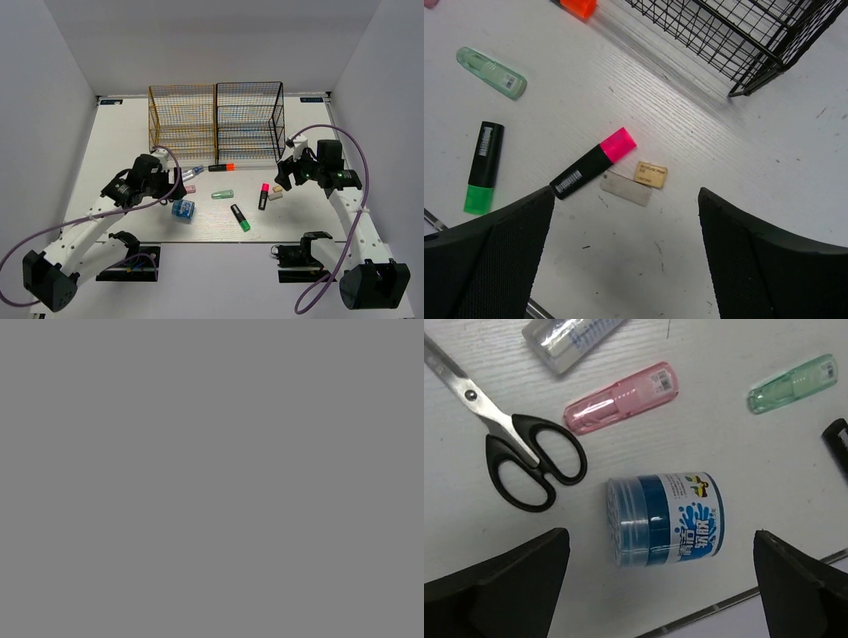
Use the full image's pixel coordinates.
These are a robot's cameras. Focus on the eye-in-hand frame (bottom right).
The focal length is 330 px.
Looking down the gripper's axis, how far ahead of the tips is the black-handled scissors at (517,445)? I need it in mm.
88 millimetres.
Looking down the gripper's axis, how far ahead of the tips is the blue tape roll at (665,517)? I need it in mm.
42 millimetres.
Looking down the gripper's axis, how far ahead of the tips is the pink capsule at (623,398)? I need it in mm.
121 millimetres.
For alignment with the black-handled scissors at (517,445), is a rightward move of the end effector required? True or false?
False.
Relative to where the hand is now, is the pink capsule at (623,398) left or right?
Left.
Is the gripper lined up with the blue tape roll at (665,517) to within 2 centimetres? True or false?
False.
